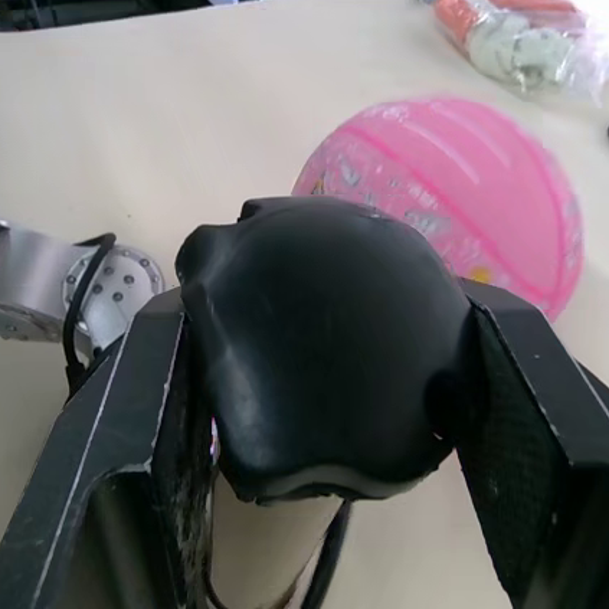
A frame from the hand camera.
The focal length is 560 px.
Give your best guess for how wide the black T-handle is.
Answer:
A grasp on the black T-handle requires a jaw opening of about 3.7 cm.
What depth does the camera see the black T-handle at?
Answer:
In camera coordinates, the black T-handle has a depth of 6.9 cm.
